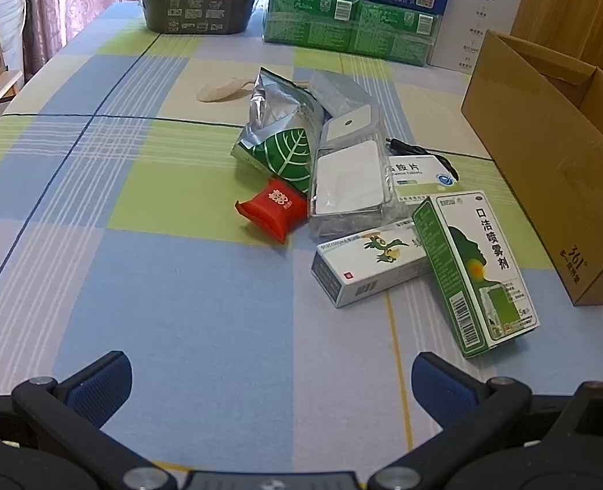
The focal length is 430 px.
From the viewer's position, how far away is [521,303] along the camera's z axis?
270 mm

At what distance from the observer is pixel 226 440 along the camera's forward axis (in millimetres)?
216

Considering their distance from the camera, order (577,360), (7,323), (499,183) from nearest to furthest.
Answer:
(7,323) → (577,360) → (499,183)

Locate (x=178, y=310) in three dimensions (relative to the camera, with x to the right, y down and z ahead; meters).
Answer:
(-0.079, 0.042, 0.269)

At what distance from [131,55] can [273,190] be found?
0.360 m

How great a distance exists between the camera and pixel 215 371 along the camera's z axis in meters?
0.244

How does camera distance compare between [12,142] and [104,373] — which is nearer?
[104,373]

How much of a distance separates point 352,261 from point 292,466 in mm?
137

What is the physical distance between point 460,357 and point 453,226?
0.089 metres

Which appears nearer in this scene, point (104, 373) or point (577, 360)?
point (104, 373)

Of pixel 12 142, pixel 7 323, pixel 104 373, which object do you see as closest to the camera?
pixel 104 373

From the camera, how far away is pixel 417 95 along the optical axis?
1.818 feet

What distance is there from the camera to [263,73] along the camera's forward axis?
0.445 m

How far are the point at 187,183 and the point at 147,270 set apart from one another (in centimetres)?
10.1

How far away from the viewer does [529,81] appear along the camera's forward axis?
0.385 m

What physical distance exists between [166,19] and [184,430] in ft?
1.907

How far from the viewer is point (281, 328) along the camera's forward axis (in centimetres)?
27.2

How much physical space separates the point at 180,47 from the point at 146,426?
52.5cm

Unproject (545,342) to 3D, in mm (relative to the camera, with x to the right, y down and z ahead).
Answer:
(193, 75, 294)

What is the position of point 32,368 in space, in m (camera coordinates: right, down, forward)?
(-0.164, 0.076, 0.220)

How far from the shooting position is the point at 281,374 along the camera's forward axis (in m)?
0.249

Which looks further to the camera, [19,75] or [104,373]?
[19,75]

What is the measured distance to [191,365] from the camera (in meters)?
0.244
